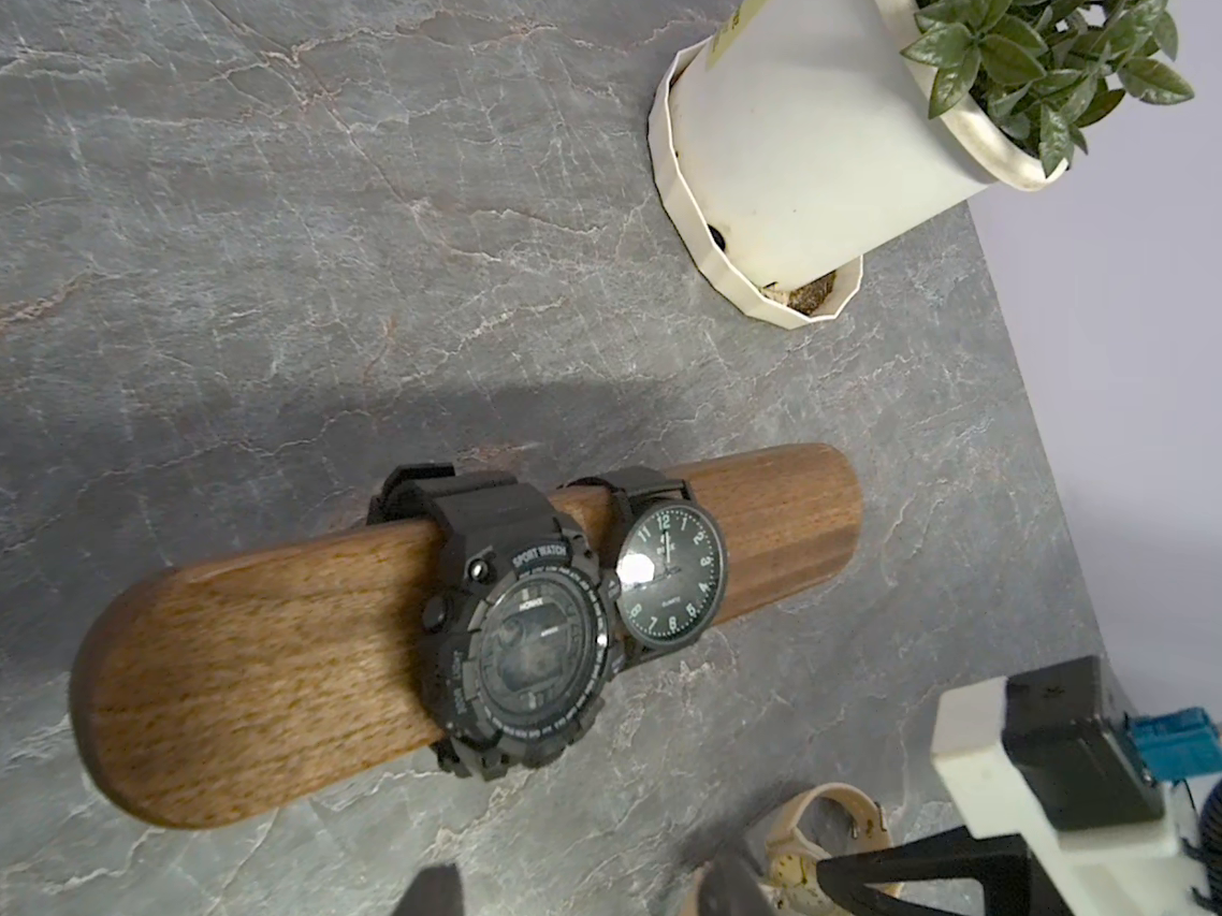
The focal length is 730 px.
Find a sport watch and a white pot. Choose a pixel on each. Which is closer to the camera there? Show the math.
Sport watch: at (519, 664), depth ≈ 16.7 cm
White pot: at (805, 159), depth ≈ 33.4 cm
Comparison: 16.7 < 33.4
Closer to the camera: sport watch
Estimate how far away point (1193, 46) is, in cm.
54.5
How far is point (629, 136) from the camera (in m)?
0.387
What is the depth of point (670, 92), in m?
0.396
